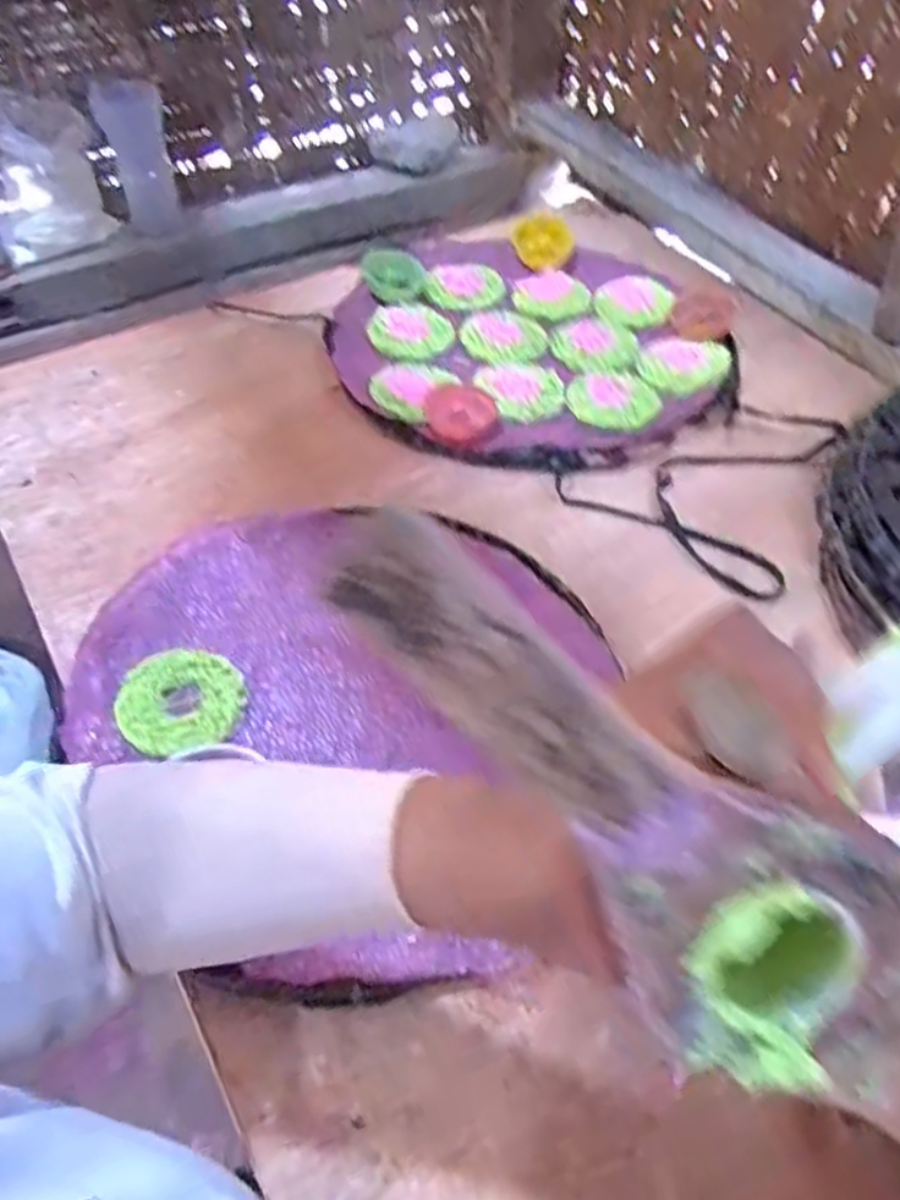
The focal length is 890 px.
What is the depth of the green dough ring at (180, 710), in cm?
58.4
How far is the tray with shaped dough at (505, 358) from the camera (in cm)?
83.5
